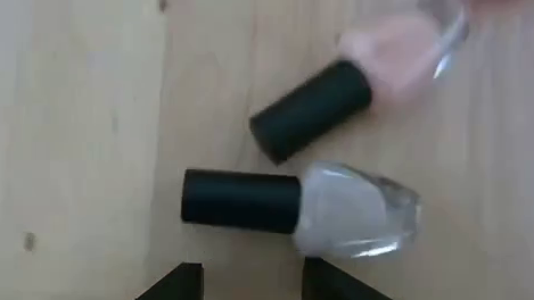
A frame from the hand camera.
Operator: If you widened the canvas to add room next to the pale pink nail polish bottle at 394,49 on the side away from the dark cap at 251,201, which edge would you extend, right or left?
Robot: right
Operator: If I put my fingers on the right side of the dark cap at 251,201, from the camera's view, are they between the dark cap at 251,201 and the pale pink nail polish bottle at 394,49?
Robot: yes
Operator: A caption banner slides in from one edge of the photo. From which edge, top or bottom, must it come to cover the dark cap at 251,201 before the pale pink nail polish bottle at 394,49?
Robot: bottom
